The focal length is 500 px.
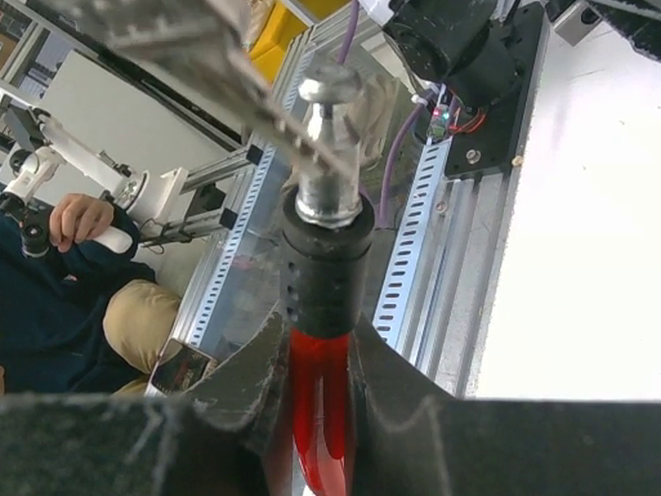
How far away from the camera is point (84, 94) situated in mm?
2289

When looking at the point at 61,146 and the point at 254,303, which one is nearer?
the point at 254,303

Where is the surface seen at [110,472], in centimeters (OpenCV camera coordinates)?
(-1.4, 1.4, 3.1)

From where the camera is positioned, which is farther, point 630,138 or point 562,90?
point 562,90

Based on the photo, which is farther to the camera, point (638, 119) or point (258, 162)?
point (258, 162)

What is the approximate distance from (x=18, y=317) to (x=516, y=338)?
0.958 metres

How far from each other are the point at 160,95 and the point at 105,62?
0.932ft

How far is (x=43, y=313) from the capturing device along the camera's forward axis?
3.199ft

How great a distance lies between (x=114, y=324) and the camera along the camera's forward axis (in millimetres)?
821

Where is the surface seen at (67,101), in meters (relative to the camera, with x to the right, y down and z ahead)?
(-1.192, -0.666, 2.248)

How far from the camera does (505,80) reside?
46.9 centimetres

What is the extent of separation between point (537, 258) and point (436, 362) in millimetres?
115

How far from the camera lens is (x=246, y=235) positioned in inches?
30.28

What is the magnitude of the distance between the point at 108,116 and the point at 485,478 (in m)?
2.615

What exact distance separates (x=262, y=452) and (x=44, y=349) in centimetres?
106.2

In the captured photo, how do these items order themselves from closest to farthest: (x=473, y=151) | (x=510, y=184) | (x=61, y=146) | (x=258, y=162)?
(x=510, y=184) < (x=473, y=151) < (x=258, y=162) < (x=61, y=146)

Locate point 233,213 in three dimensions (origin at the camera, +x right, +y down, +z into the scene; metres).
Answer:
(-0.158, -0.057, 0.820)

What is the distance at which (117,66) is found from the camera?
2.375 m

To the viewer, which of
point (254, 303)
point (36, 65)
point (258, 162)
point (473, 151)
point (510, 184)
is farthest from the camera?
point (36, 65)

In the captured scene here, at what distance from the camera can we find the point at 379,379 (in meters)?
0.087

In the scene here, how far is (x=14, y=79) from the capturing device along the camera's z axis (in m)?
2.199

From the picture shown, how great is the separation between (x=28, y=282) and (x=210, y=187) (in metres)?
0.418

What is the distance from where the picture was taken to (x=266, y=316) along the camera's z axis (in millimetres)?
629
